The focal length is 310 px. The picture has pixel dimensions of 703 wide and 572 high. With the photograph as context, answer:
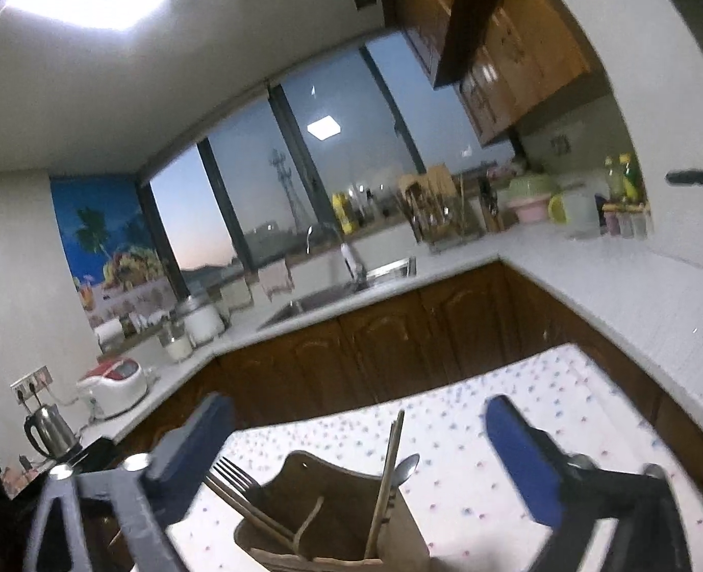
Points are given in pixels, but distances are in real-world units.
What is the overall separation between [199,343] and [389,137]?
1684 mm

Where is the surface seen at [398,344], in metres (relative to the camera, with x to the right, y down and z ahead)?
(0.197, 0.243, 1.287)

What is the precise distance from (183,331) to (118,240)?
94.0 cm

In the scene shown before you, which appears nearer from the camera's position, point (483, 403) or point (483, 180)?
point (483, 403)

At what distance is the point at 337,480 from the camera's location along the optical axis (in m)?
0.222

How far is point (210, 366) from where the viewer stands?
4.704 feet

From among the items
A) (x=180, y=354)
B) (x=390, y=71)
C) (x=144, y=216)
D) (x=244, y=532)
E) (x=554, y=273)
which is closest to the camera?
(x=244, y=532)

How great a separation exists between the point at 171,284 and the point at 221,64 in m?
1.651

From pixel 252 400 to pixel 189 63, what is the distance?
1.867 metres

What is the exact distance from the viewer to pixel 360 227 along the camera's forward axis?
5.803 feet

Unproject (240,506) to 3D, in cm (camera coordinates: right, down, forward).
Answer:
(-10.2, 19.7, 22.0)

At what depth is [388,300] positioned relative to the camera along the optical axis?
4.113ft

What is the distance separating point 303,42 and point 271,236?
131.0 cm

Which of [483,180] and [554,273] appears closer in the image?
[554,273]

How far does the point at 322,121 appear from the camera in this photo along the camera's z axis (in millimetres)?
1831

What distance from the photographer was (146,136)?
1.664 metres

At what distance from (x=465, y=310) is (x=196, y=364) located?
4.056ft

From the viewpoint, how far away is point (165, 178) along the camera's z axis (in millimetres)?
2105

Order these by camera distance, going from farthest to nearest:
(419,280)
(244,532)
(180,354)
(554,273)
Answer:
(180,354) → (419,280) → (554,273) → (244,532)

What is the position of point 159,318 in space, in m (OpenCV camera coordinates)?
(-1.285, 0.201, 1.821)

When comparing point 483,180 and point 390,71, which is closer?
point 483,180

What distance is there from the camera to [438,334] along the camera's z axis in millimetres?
1244

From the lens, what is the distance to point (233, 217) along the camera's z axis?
2.076 meters
